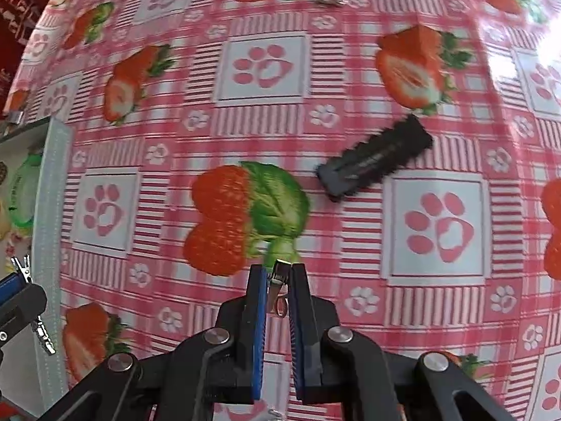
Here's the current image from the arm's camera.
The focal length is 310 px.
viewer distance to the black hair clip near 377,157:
19.3 cm.
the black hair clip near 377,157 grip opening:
2.6 cm.
